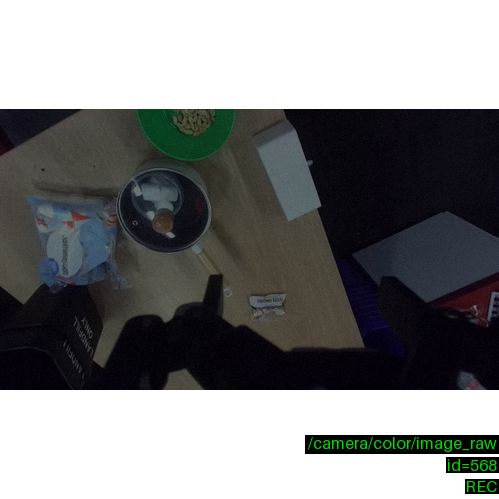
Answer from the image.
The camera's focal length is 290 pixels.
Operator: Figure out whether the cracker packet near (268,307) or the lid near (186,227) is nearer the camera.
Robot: the lid
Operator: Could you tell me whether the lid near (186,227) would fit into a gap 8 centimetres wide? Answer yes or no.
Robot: no
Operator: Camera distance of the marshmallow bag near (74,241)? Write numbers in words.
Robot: fifty-three centimetres
